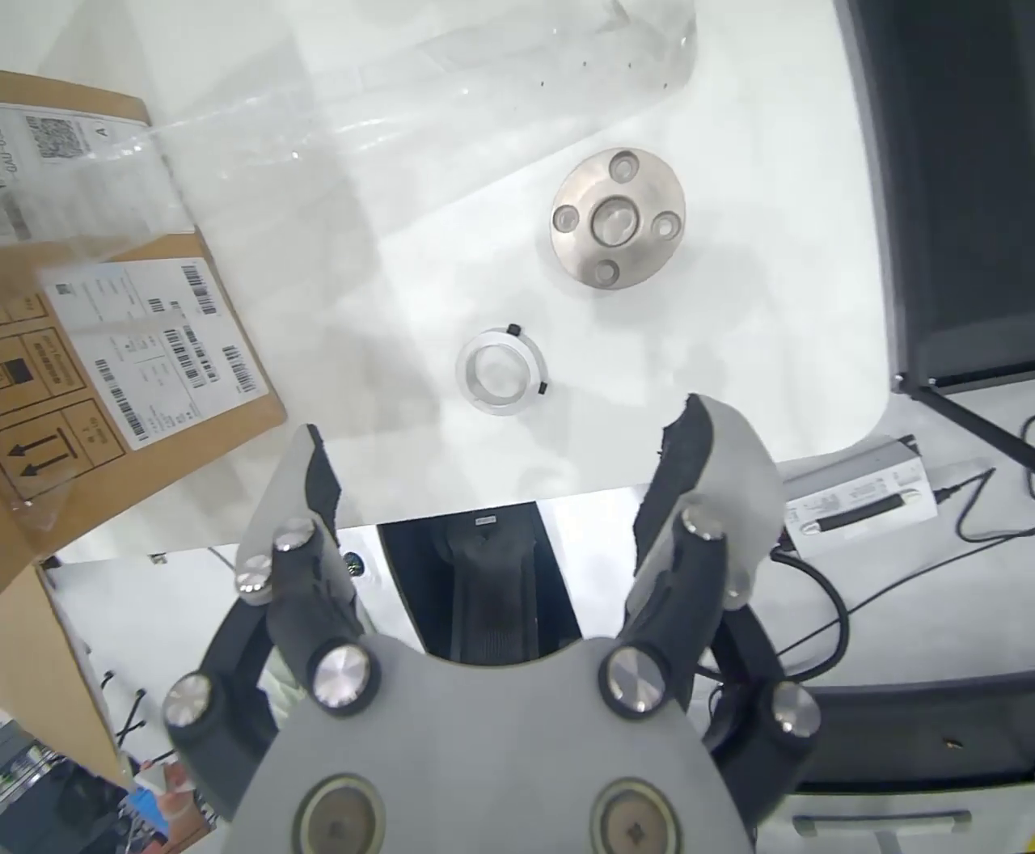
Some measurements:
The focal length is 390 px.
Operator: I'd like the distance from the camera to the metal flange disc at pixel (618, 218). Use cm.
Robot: 16.3 centimetres
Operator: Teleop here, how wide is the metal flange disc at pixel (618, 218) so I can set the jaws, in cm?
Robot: 5.7 centimetres
